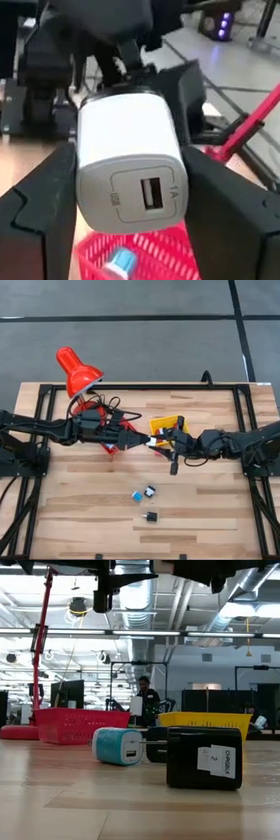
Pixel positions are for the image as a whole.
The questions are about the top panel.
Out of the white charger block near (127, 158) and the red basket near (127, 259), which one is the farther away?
The red basket, by depth.
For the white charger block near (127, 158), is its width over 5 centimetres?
No.
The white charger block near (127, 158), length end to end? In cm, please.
That's around 3.8 centimetres.
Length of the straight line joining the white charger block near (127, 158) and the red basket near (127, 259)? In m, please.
It's about 0.331 metres.
